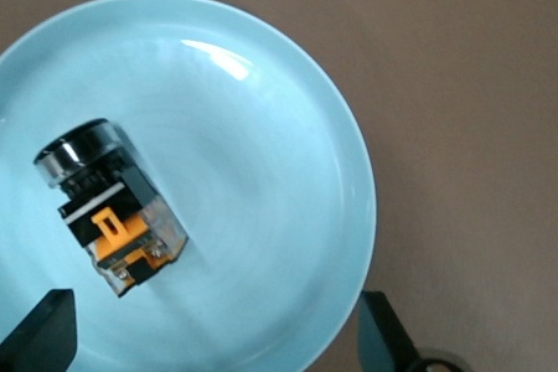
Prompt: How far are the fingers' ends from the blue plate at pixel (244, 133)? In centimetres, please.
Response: 8.2

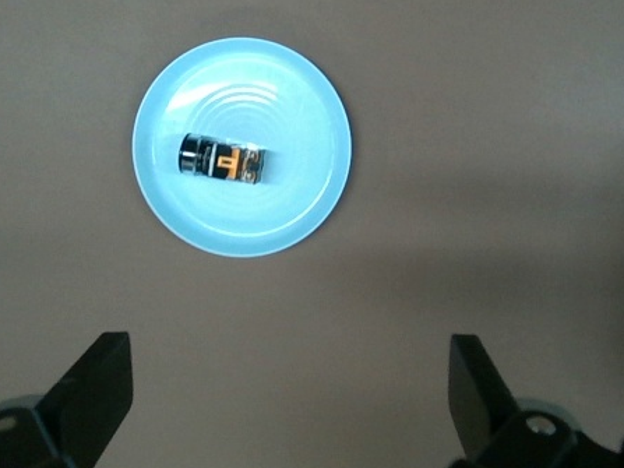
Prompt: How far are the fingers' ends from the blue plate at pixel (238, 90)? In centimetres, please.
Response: 33.3

